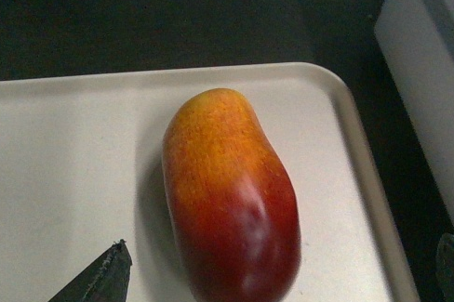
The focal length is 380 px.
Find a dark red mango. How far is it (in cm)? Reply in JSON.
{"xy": [231, 204], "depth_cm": 15.4}
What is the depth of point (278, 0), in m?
0.30
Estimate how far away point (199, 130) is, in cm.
17.5
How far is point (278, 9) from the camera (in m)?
0.30
